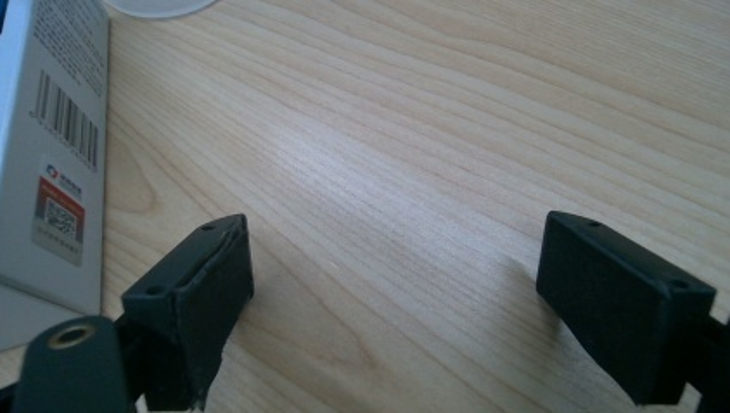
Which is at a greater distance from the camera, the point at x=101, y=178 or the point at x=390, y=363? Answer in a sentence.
For the point at x=101, y=178 versus the point at x=390, y=363, the deeper object is the point at x=101, y=178.
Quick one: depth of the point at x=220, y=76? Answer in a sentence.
The camera sees the point at x=220, y=76 at a depth of 0.142 meters.
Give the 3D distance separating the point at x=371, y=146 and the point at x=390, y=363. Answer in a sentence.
Taking depth into account, the point at x=371, y=146 and the point at x=390, y=363 are 0.068 meters apart.
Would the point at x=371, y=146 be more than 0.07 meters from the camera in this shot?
Yes.
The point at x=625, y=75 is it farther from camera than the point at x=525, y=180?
Yes.
